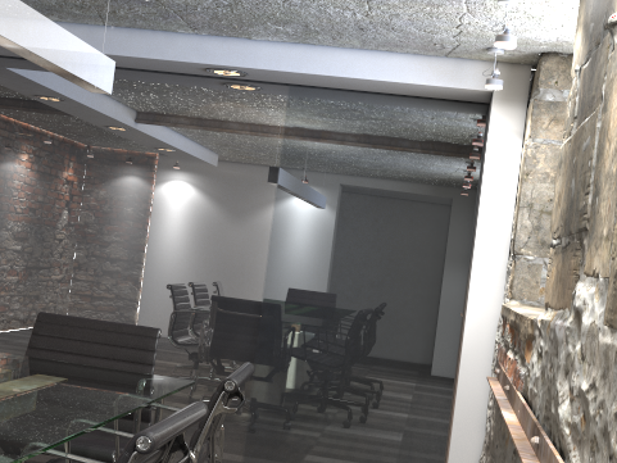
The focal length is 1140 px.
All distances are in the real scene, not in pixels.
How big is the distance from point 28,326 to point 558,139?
9.34 feet

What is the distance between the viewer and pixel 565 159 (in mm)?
3038

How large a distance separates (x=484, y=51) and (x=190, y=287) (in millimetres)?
1892

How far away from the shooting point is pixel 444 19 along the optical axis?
14.8ft

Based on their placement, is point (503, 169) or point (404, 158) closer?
point (503, 169)

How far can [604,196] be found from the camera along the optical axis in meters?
2.21

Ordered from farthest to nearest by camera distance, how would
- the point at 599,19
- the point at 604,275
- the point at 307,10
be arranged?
the point at 307,10 > the point at 599,19 > the point at 604,275

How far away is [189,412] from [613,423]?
33.6 inches

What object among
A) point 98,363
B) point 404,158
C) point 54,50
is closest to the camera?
point 54,50

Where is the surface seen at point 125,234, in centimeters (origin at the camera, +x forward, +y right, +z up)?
(583, -95, -1)

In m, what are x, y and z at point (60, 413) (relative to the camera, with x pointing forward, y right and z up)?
(2.75, -0.61, -0.45)

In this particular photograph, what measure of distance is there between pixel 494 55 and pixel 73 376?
2447 millimetres

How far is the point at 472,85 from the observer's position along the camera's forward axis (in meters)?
5.24

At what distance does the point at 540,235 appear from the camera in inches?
191

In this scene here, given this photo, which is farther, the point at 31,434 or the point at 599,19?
the point at 599,19

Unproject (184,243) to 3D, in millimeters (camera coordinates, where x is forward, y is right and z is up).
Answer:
(5789, -637, -59)

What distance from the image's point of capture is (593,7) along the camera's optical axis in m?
2.86

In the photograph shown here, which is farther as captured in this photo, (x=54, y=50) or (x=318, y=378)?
(x=318, y=378)

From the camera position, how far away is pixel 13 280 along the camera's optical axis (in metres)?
5.89

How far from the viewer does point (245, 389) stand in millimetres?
5725

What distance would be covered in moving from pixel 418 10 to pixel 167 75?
1.85 metres

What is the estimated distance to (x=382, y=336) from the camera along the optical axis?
5.63 m

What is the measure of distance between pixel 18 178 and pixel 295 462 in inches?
80.9
